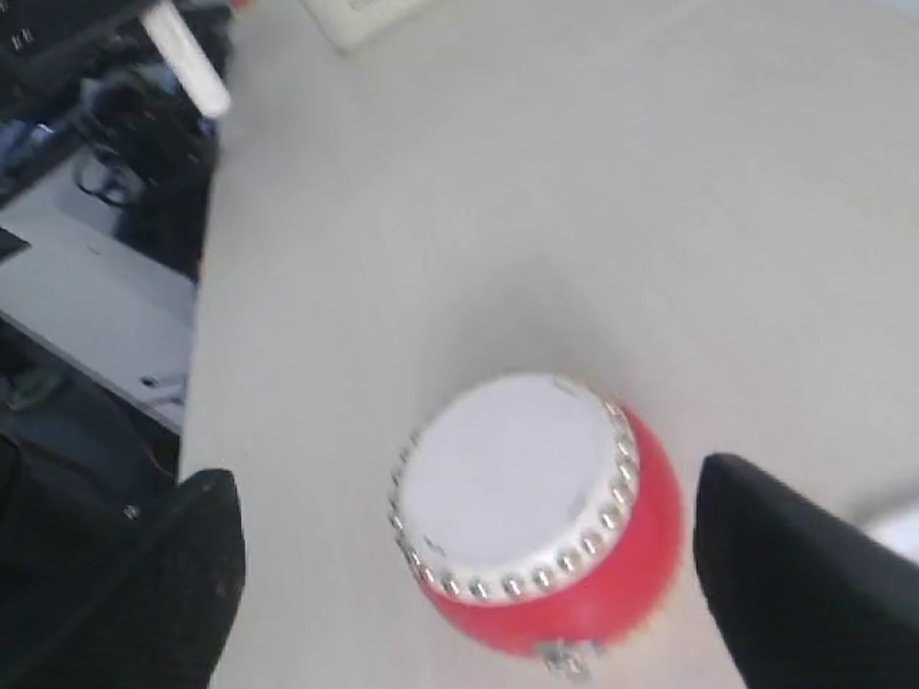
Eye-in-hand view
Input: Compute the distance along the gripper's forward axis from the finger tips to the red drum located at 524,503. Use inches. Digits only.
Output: 6.3
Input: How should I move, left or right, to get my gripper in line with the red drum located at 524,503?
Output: right
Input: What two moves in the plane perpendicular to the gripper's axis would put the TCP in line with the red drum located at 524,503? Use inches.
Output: right 1.2, down 4.3
